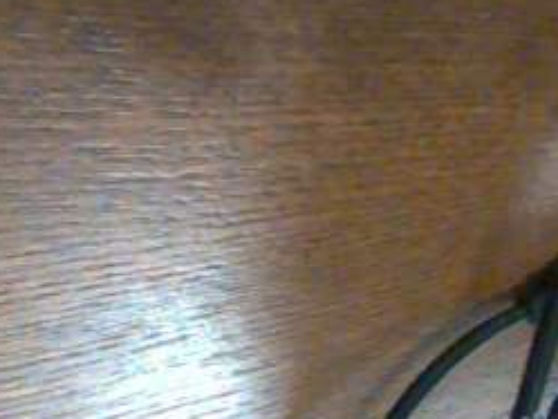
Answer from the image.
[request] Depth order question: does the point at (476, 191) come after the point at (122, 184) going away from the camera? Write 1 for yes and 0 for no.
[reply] 1
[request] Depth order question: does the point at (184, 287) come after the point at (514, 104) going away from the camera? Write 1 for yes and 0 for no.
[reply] 0
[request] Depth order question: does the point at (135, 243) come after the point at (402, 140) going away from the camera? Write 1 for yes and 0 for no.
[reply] 0
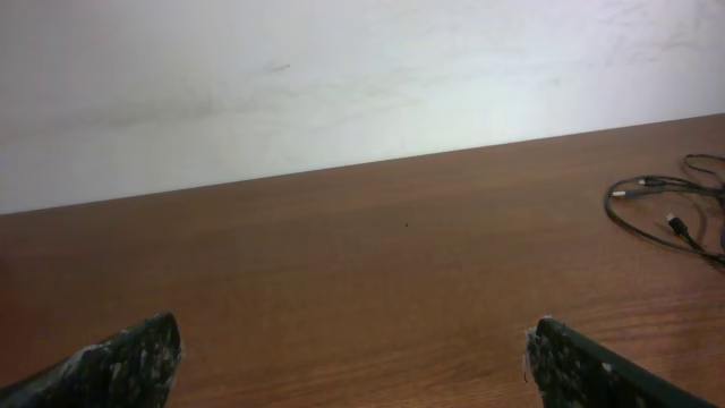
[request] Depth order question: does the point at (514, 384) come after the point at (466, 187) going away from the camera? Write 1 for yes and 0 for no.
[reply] 0
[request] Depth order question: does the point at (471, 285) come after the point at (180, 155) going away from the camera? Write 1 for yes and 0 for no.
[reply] 0
